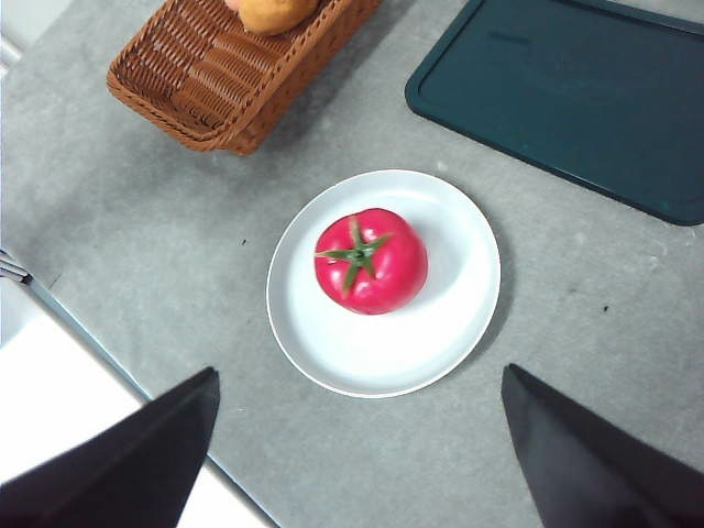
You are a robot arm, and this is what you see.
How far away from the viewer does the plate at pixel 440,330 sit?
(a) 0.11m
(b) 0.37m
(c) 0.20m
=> b
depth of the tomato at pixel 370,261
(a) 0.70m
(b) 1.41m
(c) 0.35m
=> c
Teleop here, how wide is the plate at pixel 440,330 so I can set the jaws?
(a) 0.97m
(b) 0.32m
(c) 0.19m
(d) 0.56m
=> c
